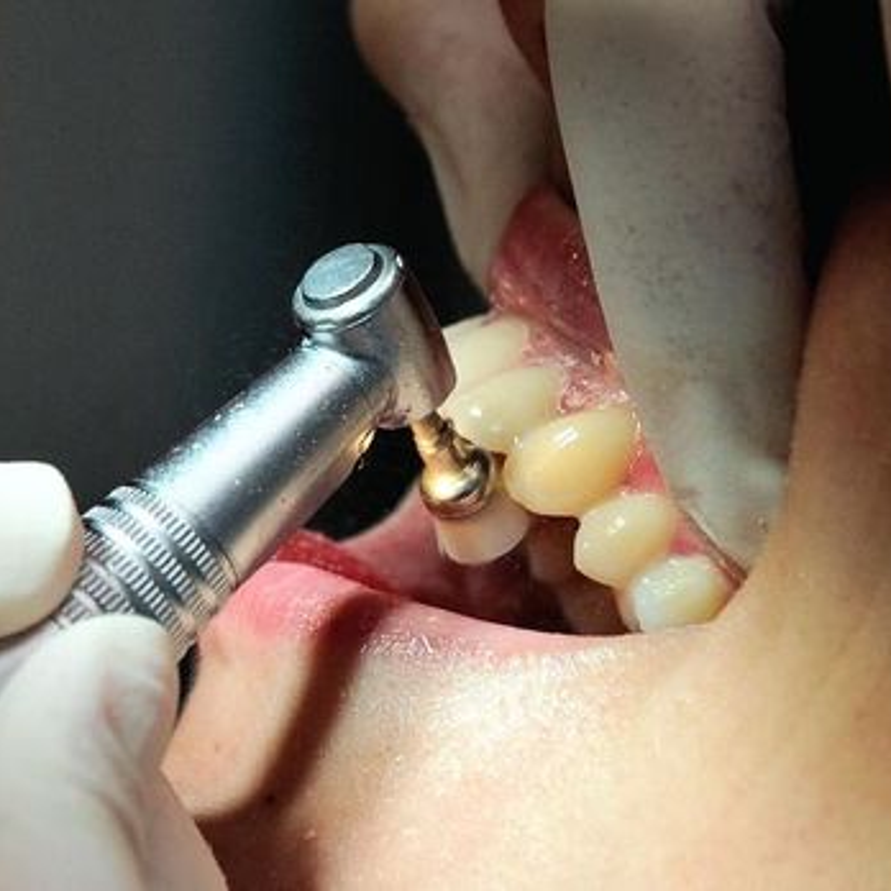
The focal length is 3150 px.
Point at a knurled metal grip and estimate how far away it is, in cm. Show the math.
Location: (147, 567)
Endpoints: (85, 538), (224, 600)
Apparent size = sqrt((224 - 85)**2 + (600 - 538)**2) = 152 px
True size ~ 1.7 cm
Depth = focal length * true size / apparent size = 3150 * 1.7 / 152 = 35.2 cm
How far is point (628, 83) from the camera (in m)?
0.361
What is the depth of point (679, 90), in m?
0.359
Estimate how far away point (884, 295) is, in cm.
34.6
